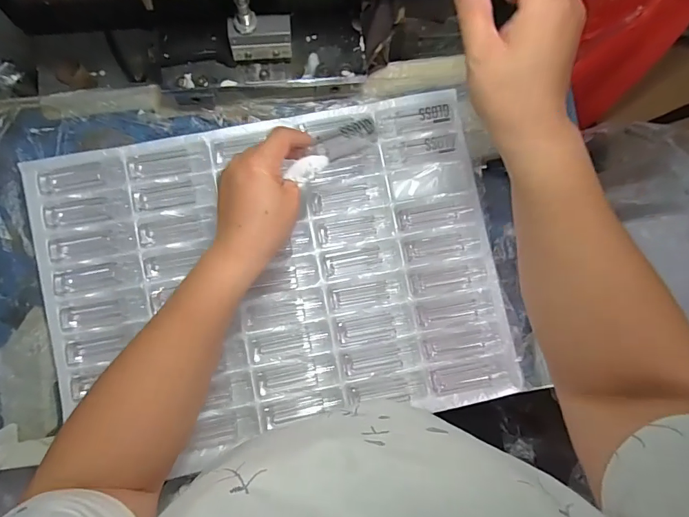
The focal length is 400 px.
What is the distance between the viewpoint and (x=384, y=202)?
427mm

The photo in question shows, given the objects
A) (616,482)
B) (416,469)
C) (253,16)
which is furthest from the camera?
(253,16)

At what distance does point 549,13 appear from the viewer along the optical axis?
23.3 cm

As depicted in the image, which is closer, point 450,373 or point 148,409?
point 148,409

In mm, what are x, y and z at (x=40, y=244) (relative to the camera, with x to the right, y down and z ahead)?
(-303, -14, 373)

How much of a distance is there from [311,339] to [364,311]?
0.201ft

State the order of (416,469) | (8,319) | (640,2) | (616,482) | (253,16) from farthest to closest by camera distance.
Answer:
(640,2)
(8,319)
(253,16)
(616,482)
(416,469)

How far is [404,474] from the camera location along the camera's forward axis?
218 millimetres

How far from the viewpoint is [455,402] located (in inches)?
16.72

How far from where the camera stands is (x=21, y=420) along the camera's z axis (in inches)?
14.49

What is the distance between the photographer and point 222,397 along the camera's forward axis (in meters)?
0.39

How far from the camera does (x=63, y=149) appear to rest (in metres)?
0.39

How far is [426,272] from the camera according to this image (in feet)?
1.41

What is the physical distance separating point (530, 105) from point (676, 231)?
0.50m

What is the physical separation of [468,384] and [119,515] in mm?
333

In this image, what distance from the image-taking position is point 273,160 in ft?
0.96

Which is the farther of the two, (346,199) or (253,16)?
(346,199)

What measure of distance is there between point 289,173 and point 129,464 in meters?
0.24

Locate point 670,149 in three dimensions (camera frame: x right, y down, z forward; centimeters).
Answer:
(47.5, -16.0, 63.3)

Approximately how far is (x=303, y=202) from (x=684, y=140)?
1.969 feet

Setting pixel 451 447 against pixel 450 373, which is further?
pixel 450 373

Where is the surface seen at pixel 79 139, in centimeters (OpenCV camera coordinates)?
(-28.1, -12.6, 39.9)

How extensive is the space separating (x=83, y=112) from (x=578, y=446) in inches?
21.40
